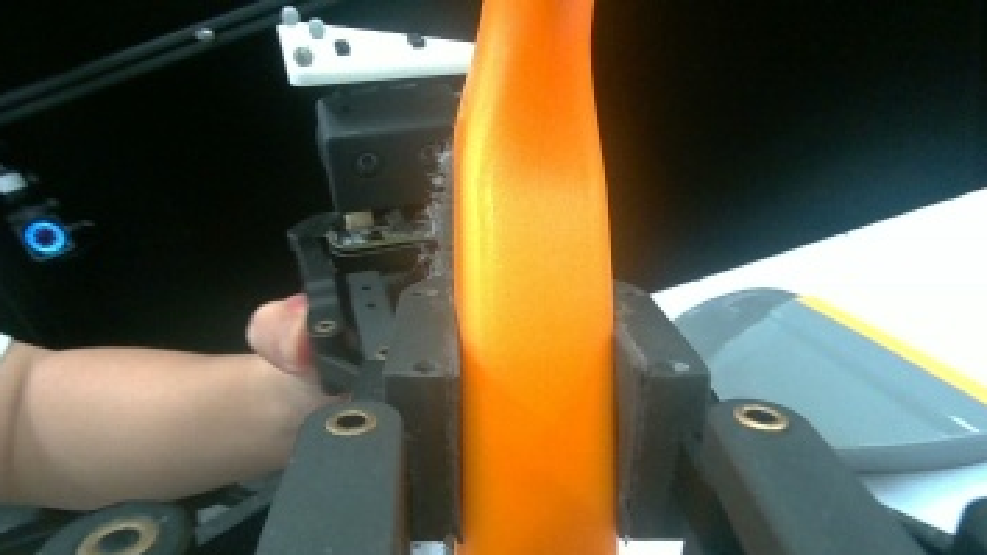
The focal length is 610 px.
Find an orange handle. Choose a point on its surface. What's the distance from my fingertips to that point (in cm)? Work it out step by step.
Where the fingertips would meet: pixel (523, 381), depth: about 11.2 cm
Orange handle: pixel (536, 550), depth: about 8.4 cm
Forward = object depth - fingertip depth = 8.4 - 11.2 = -2.8 cm
Right of the fingertips: about 0.0 cm
Down from the fingertips: about 2.2 cm
Distance = sqrt(forward^2 + right^2 + down^2) = sqrt((-2.8)^2 + 0.0^2 + 2.2^2) = 3.6 cm
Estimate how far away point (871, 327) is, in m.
0.370
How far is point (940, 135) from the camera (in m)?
1.125
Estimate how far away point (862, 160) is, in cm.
113.5
